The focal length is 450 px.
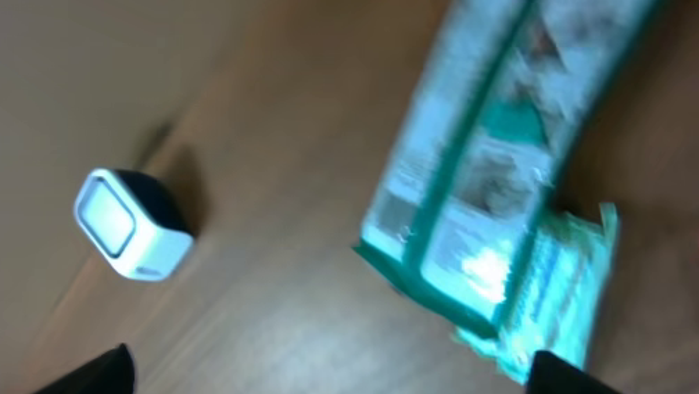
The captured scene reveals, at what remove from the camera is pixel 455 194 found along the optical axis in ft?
0.983

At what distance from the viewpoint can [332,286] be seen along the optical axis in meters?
0.397

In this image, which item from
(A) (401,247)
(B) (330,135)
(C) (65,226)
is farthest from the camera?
(C) (65,226)

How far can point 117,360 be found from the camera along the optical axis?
0.085 meters

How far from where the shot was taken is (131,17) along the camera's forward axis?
44.2 cm

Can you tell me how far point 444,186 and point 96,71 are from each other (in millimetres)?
390

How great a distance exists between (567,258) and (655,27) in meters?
0.148

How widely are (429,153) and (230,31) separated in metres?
0.312

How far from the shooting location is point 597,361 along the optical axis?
0.275 metres

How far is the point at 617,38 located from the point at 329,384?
0.334 meters

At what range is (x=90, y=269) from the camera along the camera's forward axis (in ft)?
2.197

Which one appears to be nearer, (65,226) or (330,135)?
(330,135)

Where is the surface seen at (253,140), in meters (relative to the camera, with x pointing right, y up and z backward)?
(-0.102, 0.059, -0.473)

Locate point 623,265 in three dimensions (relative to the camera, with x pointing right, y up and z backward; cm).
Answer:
(16.2, -4.1, -27.2)

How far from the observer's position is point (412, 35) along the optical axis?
1.215ft

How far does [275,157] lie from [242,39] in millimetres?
149

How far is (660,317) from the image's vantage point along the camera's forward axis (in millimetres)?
259

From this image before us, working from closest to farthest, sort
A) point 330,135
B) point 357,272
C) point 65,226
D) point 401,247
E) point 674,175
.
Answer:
point 674,175 → point 401,247 → point 357,272 → point 330,135 → point 65,226

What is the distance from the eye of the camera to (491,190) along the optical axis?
285 millimetres

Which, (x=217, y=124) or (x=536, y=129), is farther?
(x=217, y=124)

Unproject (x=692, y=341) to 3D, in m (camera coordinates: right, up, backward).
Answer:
(0.187, -0.079, -0.250)

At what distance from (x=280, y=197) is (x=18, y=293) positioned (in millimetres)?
513

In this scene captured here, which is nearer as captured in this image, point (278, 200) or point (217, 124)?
point (278, 200)
